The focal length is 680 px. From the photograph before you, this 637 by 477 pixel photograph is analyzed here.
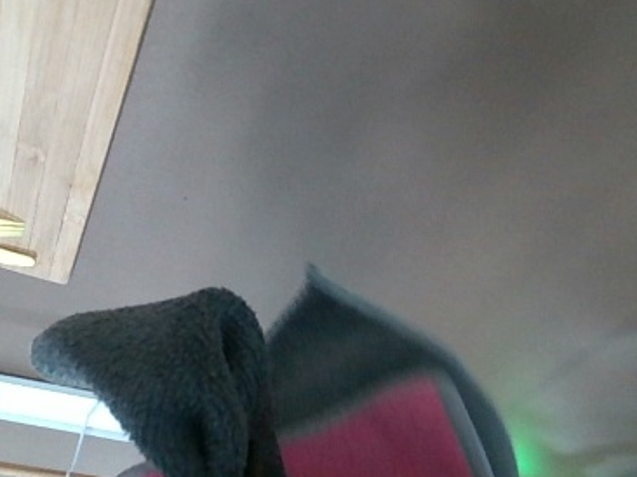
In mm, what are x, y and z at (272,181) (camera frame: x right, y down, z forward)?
(-37, -45, 532)

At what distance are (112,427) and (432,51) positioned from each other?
0.675 m

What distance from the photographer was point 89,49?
429 millimetres

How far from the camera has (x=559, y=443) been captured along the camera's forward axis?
0.866 m

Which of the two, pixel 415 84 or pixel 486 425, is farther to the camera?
pixel 415 84

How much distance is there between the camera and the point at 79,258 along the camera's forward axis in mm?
612

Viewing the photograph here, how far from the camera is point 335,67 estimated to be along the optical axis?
45.1 cm

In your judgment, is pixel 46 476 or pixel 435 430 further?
pixel 46 476

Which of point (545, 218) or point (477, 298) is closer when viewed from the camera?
point (545, 218)

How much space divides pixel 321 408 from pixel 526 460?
0.792m

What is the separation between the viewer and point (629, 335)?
679mm

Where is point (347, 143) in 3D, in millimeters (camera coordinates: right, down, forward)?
(21, -70, 501)

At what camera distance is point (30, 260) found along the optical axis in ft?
1.984

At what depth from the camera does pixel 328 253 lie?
59.6cm

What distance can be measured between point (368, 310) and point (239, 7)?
0.254 m

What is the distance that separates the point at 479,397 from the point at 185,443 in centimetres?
10.9

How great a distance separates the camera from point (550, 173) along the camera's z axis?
1.704 feet
